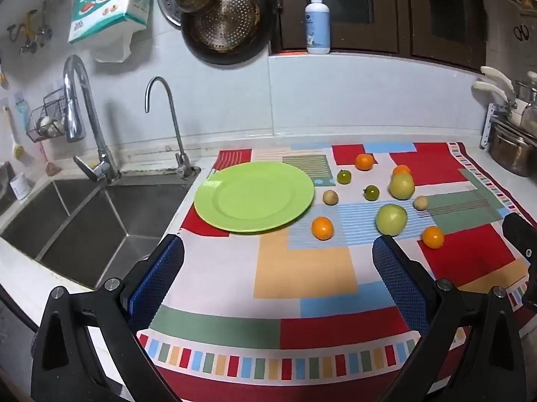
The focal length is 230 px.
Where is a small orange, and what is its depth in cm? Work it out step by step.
Location: (323, 230)
Edges: (322, 216), (322, 240)
Span in pixels = 240 - 216 = 24 px
Real span: about 3.5 cm
Distance from the camera = focal length * real span / span in pixels = 230 * 3.5 / 24 = 33.5 cm
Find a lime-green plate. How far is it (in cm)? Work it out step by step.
Location: (253, 196)
Edges: (194, 201), (313, 192)
Span in pixels = sqrt((313 - 194)^2 + (201 - 192)^2) = 119 px
Real span: about 21.6 cm
Distance from the camera = focal length * real span / span in pixels = 230 * 21.6 / 119 = 41.7 cm
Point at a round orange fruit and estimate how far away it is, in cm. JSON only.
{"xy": [364, 161], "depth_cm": 47.7}
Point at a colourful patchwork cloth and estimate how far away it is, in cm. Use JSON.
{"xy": [281, 315], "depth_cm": 22.2}
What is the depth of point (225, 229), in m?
0.331
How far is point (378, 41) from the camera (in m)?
0.523
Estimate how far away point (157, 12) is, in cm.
42.7
